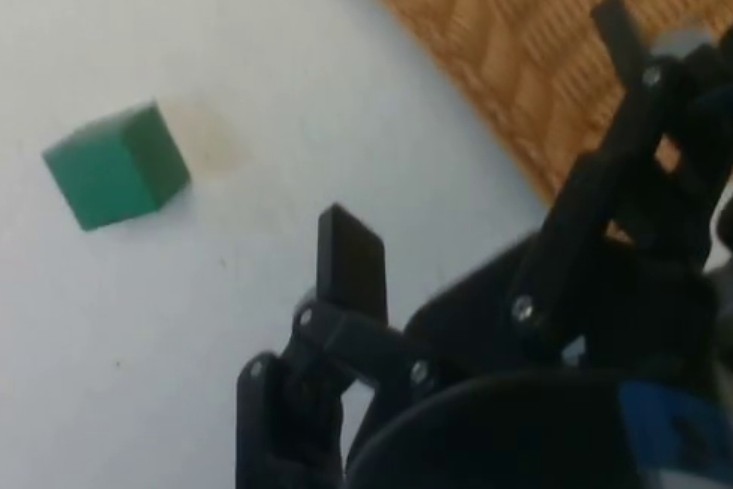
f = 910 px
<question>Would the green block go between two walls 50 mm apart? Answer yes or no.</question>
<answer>no</answer>
